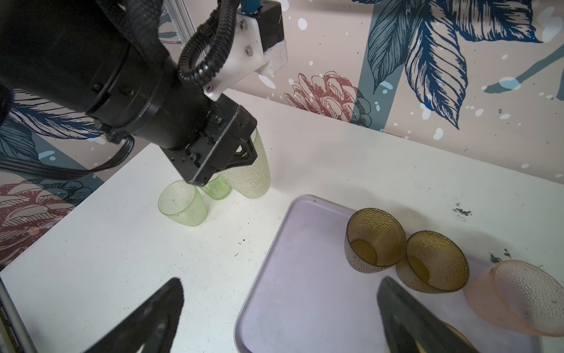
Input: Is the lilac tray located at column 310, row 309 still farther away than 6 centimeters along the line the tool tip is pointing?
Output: Yes
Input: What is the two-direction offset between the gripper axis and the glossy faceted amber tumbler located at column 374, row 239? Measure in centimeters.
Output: Right: 16.1 centimeters, down: 15.7 centimeters
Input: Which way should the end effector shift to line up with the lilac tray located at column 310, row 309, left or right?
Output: Right
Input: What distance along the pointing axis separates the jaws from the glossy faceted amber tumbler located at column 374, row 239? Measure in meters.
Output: Around 0.189 meters
